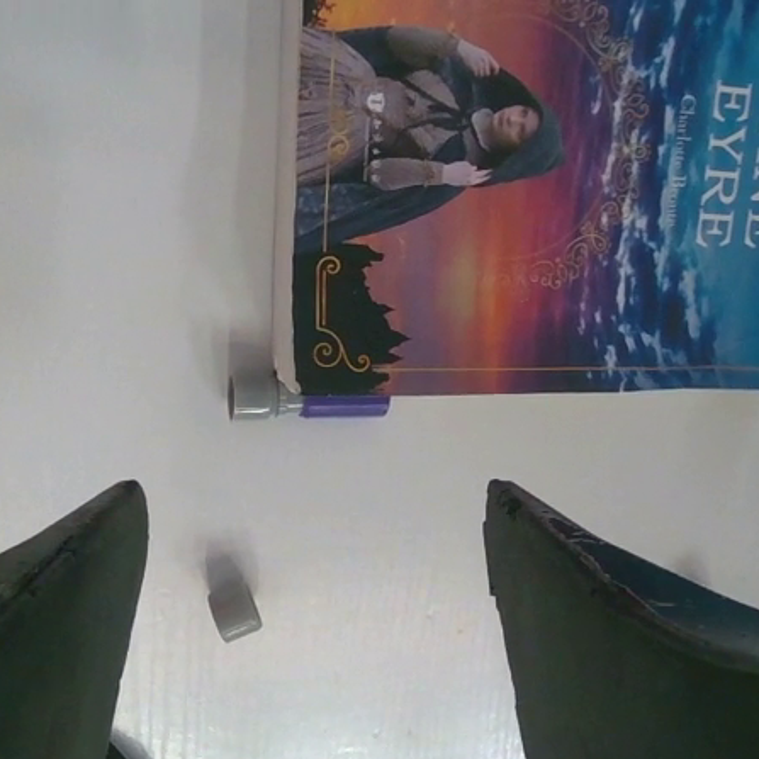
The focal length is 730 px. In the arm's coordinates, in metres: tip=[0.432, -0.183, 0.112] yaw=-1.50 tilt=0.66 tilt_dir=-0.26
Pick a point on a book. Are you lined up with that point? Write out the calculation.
Book: at (584, 187)
Going straight down, the gripper lands at: (247, 396)
Offset right in the image ≈ 0.104 m
Offset up in the image ≈ 0.064 m
Image right, in the arm's axes = (cos(yaw), sin(yaw)) = (cos(-1.50), sin(-1.50)) = (0.071, -0.997)
Image up, in the arm's axes = (-sin(yaw), cos(yaw)) = (0.997, 0.071)
Move = offset right · image right + offset up · image up = 0.104 · (0.071, -0.997) + 0.064 · (0.997, 0.071) = (0.071, -0.099) m
Goal = tip + move = (0.432, -0.183) + (0.071, -0.099) = (0.503, -0.282) m
Length of the move = √(0.071² + (-0.099)²) = 0.122 m
Lined up (within 0.02 m)? 0.122 ≥ 0.02, so no
